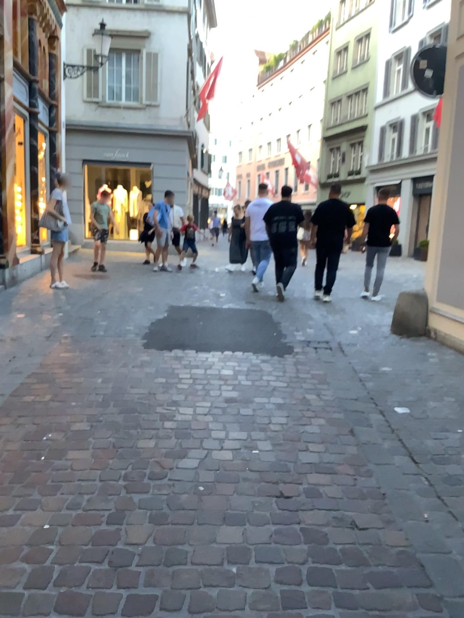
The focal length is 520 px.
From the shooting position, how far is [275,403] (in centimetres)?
342

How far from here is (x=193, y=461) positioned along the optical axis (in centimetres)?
256

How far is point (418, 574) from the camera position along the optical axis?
1841mm

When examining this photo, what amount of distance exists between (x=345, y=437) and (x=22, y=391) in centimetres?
216

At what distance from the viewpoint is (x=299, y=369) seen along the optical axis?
4.19 meters

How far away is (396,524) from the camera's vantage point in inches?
84.1

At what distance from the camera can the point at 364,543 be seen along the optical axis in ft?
6.52

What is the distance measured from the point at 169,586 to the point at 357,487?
106 centimetres

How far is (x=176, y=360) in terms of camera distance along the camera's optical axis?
4.28m

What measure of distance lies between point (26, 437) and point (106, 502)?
0.85 m

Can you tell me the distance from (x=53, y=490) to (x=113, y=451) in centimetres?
41

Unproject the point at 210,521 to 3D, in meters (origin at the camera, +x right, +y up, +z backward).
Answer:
(-0.08, -0.88, -2.06)

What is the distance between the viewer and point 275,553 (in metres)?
1.89

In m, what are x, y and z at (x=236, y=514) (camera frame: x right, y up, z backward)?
(0.02, -0.87, -2.12)

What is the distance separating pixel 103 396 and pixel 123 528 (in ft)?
4.91

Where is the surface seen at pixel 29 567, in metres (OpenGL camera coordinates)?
(-0.69, -0.91, -1.77)

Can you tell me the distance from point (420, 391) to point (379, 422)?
0.75m

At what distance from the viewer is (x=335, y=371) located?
417cm
